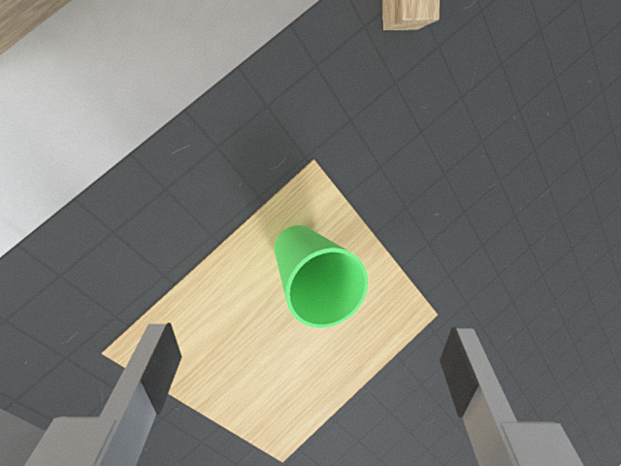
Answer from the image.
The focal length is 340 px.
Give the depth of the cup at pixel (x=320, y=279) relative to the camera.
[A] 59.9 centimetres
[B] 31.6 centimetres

B

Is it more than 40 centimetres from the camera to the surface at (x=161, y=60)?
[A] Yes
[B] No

A

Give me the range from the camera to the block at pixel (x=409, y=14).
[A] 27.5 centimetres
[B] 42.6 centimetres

A

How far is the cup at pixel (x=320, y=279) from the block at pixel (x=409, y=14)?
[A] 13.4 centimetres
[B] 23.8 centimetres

B

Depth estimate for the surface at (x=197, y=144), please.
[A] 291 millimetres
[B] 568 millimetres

A

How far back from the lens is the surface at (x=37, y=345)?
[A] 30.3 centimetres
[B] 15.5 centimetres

A

